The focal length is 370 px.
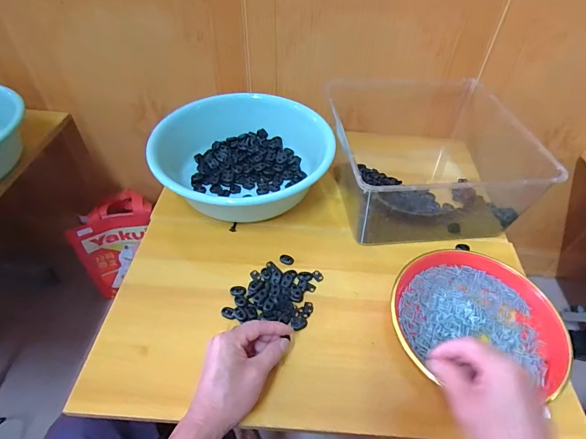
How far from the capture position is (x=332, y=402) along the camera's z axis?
442mm

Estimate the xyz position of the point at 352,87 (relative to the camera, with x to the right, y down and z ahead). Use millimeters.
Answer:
(116, -255, 705)

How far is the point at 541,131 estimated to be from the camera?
75.1 centimetres

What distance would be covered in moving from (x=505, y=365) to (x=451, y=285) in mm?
219

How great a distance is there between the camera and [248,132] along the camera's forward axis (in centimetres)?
73.1

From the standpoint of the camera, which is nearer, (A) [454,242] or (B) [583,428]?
(B) [583,428]

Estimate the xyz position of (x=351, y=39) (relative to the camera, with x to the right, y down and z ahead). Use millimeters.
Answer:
(107, -325, 659)

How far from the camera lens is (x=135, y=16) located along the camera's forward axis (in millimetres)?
876

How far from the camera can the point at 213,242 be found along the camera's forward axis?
1.982 ft

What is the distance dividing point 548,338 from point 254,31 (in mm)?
668

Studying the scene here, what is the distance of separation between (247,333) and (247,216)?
23.4 centimetres

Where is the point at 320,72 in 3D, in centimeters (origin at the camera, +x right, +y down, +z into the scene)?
(5.2, -27.8, 68.9)

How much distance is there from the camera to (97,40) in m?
0.802

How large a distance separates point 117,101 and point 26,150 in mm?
291

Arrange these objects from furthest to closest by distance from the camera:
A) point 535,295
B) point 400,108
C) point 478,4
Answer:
point 400,108
point 478,4
point 535,295

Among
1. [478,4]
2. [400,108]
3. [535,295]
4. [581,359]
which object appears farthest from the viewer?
[581,359]

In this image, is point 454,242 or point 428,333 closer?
point 428,333

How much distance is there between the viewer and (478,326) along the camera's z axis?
474mm

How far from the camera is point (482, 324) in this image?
0.476 metres

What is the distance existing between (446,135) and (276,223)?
1.379 feet

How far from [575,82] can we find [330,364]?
69.6 centimetres

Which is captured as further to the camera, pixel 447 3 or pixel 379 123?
pixel 379 123

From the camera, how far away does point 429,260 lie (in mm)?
549
